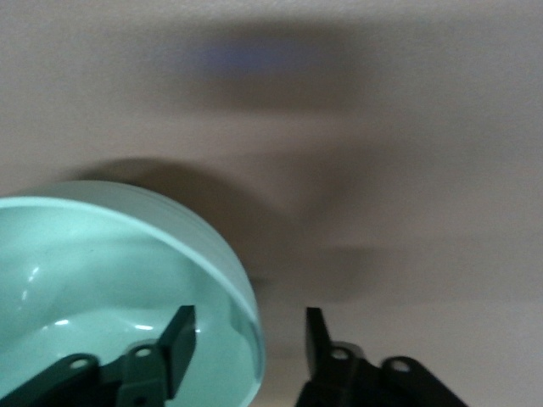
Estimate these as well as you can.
Estimate the distance from the camera to the green bowl at (x=103, y=281). -> Estimated at 16.7 cm.
Estimate the camera's range to the surface at (x=82, y=146). -> I'd estimate 14.5 cm.
How far is the surface at (x=326, y=312) located from the green bowl at (x=103, y=281)? -> Straight line: 12.0 cm.
Which of the surface at (x=57, y=220) or the surface at (x=326, y=312) is the shorter distance from the camera? -> The closer one is the surface at (x=57, y=220).
Less than 9 cm between the lens and the surface at (x=13, y=155)? (yes/no) -> No
How far into the scene is the surface at (x=145, y=19), counting from the camera? -> The surface at (x=145, y=19) sits about 12.1 cm away.
